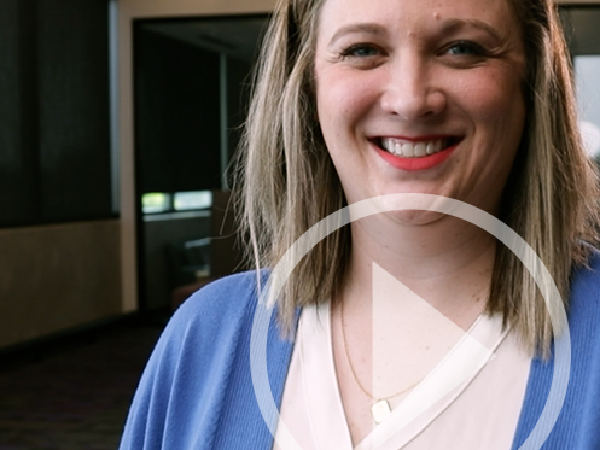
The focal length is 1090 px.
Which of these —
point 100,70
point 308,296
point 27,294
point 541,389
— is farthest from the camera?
point 100,70

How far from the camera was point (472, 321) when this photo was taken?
106cm

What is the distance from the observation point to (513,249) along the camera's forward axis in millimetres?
1062

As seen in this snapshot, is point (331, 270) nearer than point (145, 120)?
Yes

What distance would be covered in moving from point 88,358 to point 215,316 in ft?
24.8

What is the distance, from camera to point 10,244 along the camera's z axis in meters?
8.19

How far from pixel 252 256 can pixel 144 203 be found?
29.4 feet

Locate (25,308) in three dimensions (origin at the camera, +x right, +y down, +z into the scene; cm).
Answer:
(-204, 63, 839)

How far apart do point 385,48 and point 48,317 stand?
805 centimetres

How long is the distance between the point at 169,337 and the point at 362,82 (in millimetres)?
363

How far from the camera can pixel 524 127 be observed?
1.07 m

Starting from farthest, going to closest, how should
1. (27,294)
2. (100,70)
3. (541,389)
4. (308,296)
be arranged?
(100,70) > (27,294) > (308,296) > (541,389)

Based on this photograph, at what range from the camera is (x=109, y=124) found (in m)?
10.2

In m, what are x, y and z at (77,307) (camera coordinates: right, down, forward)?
(-1.84, 0.69, 9.30)

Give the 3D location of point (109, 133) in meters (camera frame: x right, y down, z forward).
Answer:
(-1.71, -0.82, 10.15)

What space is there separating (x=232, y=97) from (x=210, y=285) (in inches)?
383

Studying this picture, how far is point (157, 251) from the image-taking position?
34.2ft

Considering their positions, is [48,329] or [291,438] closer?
[291,438]

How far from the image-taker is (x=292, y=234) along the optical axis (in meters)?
1.22

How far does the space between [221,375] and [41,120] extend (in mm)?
8102

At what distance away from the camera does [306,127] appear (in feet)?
3.95

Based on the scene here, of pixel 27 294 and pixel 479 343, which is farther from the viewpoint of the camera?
pixel 27 294

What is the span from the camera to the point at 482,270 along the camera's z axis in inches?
42.4
